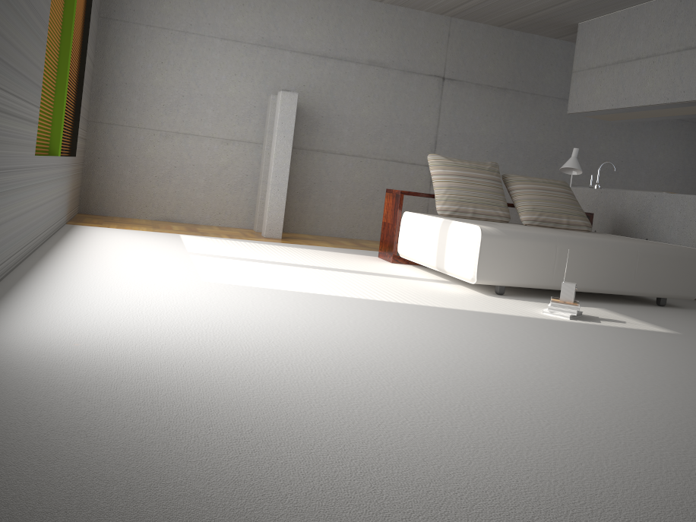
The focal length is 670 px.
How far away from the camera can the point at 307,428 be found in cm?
200

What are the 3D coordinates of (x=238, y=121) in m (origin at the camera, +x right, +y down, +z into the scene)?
(-1.36, -1.75, 8.29)

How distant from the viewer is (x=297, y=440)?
1.91 metres

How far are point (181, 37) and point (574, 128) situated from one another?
5668 mm

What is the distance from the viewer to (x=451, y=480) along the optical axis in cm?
177

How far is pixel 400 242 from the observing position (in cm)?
647

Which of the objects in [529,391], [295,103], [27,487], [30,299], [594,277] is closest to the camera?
[27,487]

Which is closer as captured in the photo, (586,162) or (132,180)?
(132,180)

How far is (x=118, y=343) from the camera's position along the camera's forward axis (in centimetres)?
266

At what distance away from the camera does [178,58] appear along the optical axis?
7964 mm

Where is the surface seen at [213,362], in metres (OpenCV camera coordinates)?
(-0.50, 0.38, 2.56)

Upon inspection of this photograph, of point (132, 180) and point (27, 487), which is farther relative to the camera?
point (132, 180)

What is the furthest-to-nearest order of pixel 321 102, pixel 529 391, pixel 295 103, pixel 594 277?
pixel 321 102
pixel 295 103
pixel 594 277
pixel 529 391

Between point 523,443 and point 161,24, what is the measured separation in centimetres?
722

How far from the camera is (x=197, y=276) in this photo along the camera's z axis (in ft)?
14.5

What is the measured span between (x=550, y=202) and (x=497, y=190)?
1.82 ft

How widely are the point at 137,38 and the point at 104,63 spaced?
19.1 inches

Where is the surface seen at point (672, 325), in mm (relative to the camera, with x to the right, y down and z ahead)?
(2276, 450, 4758)

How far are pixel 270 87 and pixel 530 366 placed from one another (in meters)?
6.16

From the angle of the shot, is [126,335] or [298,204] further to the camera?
[298,204]

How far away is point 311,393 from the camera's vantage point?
2.33 meters

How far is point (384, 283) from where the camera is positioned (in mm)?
5162

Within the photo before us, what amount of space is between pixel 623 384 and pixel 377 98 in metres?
6.46
